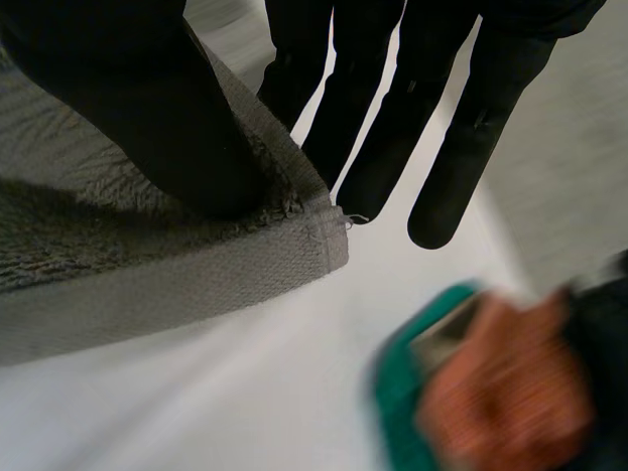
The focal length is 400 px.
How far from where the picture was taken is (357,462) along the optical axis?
0.269m

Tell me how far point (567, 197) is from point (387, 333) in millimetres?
367

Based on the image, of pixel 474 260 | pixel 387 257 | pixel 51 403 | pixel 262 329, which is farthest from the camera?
pixel 474 260

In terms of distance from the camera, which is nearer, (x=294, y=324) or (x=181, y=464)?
(x=181, y=464)

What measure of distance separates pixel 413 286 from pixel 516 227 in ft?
0.987

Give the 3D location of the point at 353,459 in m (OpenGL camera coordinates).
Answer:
(0.026, -0.151, -0.266)

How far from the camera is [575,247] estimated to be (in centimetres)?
54.2

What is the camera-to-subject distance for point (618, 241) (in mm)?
505

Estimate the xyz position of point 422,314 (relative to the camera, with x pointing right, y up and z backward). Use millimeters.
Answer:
(98, -72, -361)

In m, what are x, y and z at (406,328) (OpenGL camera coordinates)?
(0.078, -0.079, -0.338)

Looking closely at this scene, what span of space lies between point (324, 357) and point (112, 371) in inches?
5.18

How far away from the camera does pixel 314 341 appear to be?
269mm

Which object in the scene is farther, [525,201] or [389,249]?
[525,201]

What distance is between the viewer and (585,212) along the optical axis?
1.701ft

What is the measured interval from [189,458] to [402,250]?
25.1cm

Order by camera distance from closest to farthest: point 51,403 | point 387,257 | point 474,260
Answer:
point 51,403 → point 387,257 → point 474,260

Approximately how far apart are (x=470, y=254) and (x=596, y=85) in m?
0.242

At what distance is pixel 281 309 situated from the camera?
26.4 cm

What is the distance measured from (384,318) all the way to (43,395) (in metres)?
0.234

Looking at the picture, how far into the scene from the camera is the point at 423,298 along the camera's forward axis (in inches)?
14.77

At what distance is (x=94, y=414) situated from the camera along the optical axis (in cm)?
18.8

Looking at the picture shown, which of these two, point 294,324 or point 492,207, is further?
point 492,207

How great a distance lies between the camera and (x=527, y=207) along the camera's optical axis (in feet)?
1.850
